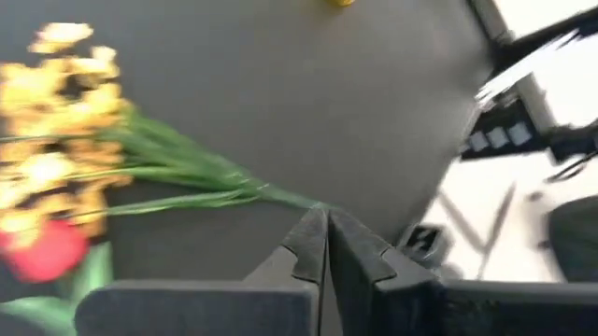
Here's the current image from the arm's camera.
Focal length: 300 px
Q: how far ahead along the gripper direction is the red tulip
A: approximately 2.3in
Q: By how much, and which way, is the red tulip off to the side of the gripper?
A: 6.7in to the left
